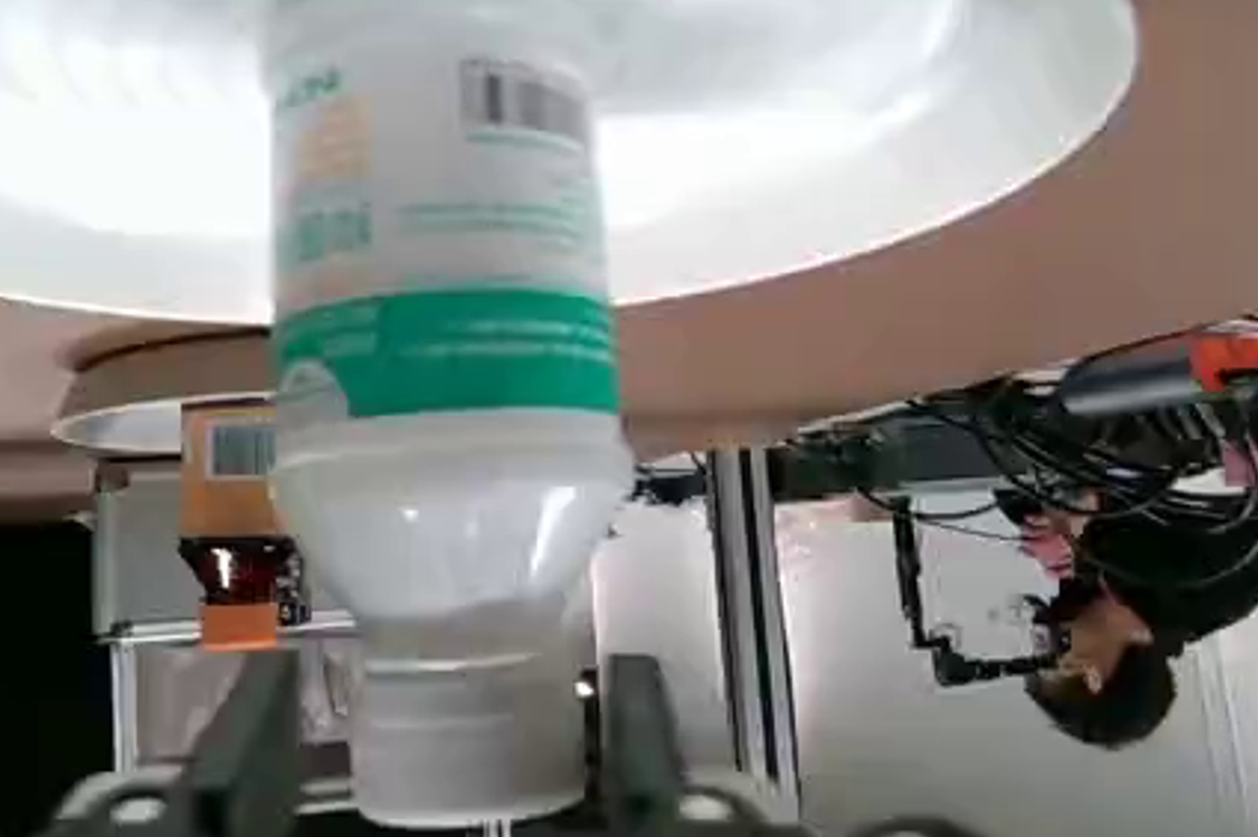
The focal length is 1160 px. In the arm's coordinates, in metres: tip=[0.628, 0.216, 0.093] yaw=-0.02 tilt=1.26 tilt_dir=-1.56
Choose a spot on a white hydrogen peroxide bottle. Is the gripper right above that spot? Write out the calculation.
White hydrogen peroxide bottle: pixel (443, 378)
Where the gripper would land: (409, 77)
Offset right in the image ≈ 0.003 m
Offset up in the image ≈ 0.032 m (measured in the arm's xy plane; from this camera angle, the point appears below the landing spot)
Image right, in the arm's axes = (cos(yaw), sin(yaw)) = (cos(-0.02), sin(-0.02)) = (1.000, -0.020)
Image up, in the arm's axes = (-sin(yaw), cos(yaw)) = (0.020, 1.000)
Move = offset right × image right + offset up × image up = 0.003 × (1.000, -0.020) + 0.032 × (0.020, 1.000) = (0.004, 0.032) m
New position = tip + move = (0.628, 0.216) + (0.004, 0.032) = (0.632, 0.248) m
Distance to move = √(0.004² + 0.032²) = 0.032 m
Lined up (within 0.02 m)? 0.032 ≥ 0.02, so no
